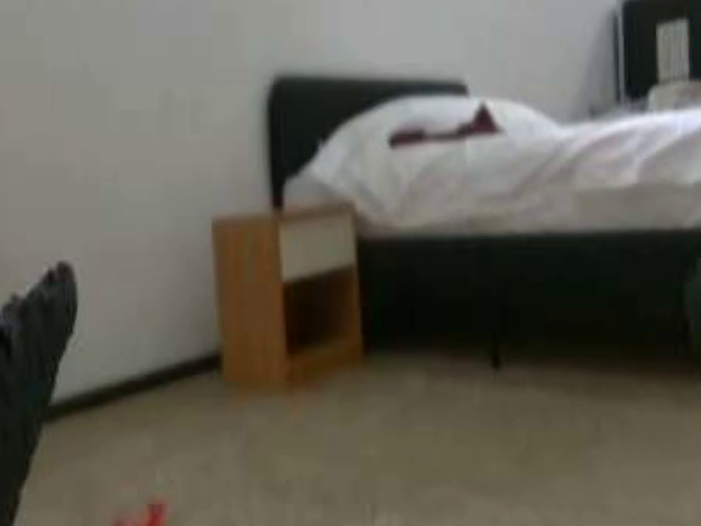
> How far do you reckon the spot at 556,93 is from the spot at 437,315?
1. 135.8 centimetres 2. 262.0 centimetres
2.
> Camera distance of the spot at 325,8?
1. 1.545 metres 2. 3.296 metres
2.
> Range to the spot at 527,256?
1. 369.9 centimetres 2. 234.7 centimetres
2.
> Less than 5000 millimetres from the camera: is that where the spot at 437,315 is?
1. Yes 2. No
1.
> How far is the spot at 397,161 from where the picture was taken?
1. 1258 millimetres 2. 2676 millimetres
2.
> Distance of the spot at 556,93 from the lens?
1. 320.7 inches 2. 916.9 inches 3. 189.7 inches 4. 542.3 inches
3.
